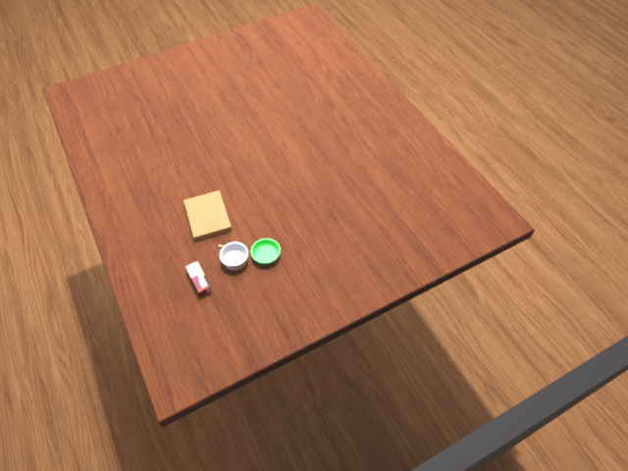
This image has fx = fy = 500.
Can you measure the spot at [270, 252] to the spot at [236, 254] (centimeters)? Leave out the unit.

6.2

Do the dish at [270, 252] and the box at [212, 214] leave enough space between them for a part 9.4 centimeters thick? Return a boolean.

false

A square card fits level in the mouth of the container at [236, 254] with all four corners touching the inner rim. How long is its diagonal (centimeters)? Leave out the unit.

4.6

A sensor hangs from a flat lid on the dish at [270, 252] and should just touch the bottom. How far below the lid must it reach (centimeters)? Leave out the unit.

1.1

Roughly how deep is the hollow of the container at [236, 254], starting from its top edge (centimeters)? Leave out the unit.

1.6

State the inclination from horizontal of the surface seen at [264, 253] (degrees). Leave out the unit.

0

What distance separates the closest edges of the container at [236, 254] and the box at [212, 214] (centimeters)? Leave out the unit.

4.2

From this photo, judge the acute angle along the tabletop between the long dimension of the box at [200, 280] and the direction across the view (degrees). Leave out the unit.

60

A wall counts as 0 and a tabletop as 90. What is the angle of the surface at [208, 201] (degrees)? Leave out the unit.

90

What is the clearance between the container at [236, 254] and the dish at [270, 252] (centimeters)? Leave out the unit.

0.5

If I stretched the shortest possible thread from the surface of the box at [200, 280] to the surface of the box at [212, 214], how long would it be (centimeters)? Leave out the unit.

5.6

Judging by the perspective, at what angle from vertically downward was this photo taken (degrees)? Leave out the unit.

34

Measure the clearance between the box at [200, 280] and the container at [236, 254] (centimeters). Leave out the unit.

3.8

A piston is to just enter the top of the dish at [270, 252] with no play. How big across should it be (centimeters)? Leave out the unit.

4.9

